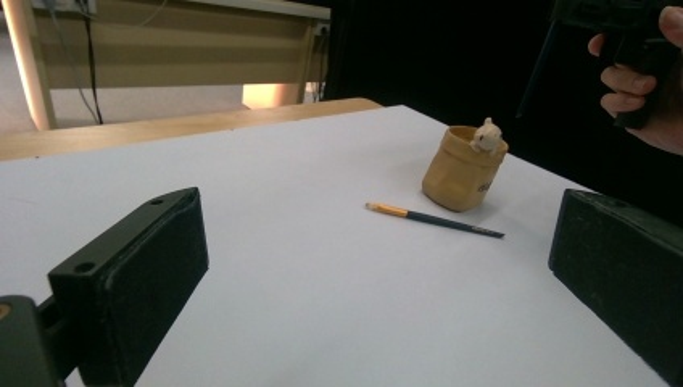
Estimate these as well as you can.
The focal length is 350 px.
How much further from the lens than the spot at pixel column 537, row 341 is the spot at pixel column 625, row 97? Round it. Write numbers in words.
eight centimetres
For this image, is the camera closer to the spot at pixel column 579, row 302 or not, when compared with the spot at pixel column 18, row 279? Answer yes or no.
no
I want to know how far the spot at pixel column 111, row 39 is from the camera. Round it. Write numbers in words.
one hundred twenty-seven centimetres
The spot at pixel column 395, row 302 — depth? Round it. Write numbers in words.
twenty-six centimetres
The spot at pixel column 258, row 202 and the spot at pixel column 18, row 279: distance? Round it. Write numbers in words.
seventeen centimetres
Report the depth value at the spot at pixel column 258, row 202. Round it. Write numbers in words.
thirty-three centimetres
